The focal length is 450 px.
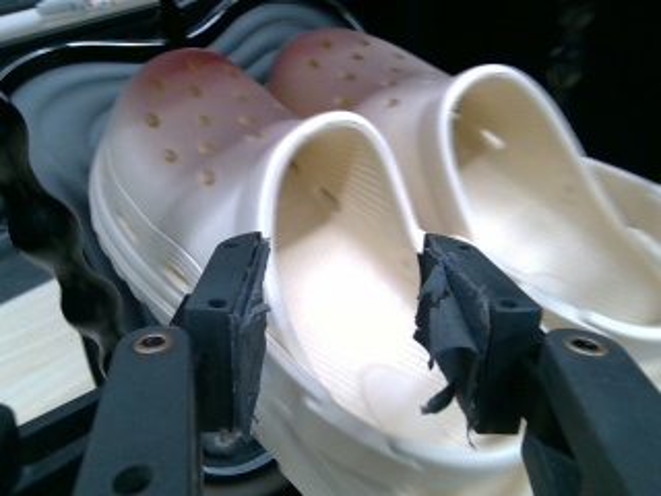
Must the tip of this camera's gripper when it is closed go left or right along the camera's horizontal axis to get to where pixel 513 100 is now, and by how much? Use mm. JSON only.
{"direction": "right", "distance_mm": 80}

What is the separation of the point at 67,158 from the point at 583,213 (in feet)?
0.942

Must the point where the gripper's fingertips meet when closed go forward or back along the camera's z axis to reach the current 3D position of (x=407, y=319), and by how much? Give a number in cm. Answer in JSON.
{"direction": "forward", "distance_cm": 8.1}

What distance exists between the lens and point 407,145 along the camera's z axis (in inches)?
7.54

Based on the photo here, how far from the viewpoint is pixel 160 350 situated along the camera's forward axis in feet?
0.239

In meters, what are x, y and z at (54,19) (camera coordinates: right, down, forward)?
(-0.641, -0.531, 1.001)

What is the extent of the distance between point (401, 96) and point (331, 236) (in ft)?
0.237

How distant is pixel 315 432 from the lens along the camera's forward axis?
0.132 m

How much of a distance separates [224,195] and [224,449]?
109mm

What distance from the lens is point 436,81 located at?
20.9 cm

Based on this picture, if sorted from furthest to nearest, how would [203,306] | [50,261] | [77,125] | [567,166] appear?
1. [77,125]
2. [567,166]
3. [50,261]
4. [203,306]

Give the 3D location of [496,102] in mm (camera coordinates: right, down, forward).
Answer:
(77, -68, 214)

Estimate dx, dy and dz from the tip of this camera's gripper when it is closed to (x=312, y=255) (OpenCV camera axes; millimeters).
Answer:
(-12, -4, 99)

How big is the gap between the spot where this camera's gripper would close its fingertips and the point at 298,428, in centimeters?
5.4

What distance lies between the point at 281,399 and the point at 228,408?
0.195ft

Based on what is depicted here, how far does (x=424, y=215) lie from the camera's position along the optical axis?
19.4 cm

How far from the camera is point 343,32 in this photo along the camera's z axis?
262mm

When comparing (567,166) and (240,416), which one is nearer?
(240,416)

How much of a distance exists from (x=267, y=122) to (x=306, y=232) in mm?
55

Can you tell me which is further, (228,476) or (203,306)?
(228,476)

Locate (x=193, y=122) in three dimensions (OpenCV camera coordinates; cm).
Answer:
(-6.1, -5.5, 19.4)

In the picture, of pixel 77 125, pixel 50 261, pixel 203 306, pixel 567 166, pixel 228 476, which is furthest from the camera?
pixel 77 125

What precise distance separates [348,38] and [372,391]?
0.194 meters

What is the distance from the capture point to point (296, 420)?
0.136 metres

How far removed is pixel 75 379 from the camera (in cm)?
35.5

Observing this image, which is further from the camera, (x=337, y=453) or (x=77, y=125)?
(x=77, y=125)

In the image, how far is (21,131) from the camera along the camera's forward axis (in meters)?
0.099
